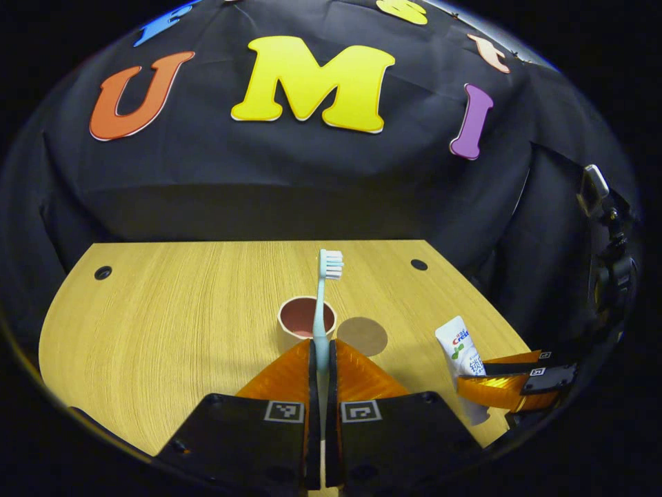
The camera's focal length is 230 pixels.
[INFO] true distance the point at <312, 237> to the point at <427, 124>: 21 inches.
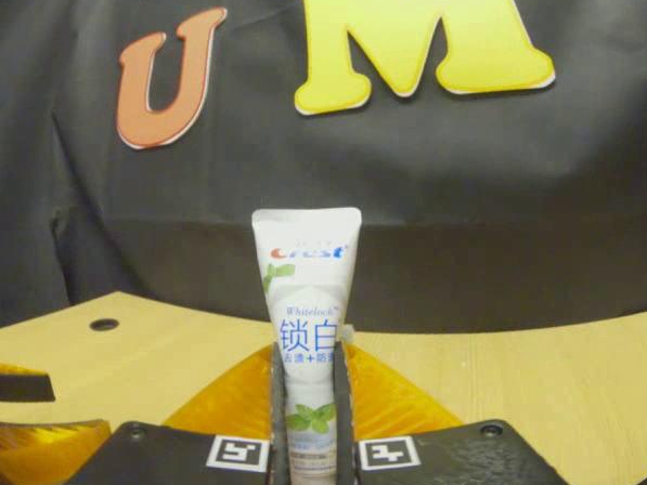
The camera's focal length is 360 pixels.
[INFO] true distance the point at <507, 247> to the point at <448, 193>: 4 inches.
